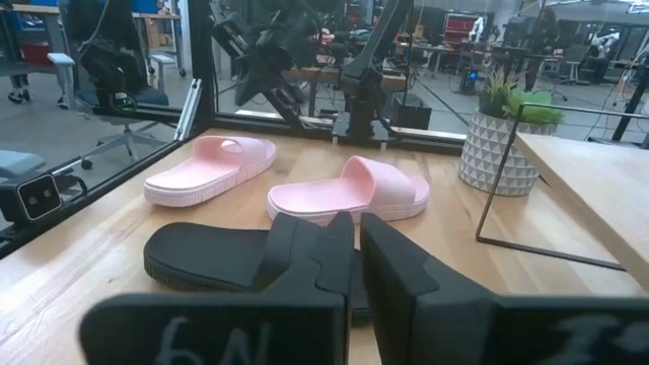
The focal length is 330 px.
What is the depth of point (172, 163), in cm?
56.2
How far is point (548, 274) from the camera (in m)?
0.38
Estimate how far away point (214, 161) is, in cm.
51.5
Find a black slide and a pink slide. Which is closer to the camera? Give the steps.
Black slide: pixel (201, 258), depth ~ 30.8 cm
Pink slide: pixel (372, 189), depth ~ 43.5 cm
Compare the depths: 30.8 < 43.5
Closer to the camera: black slide
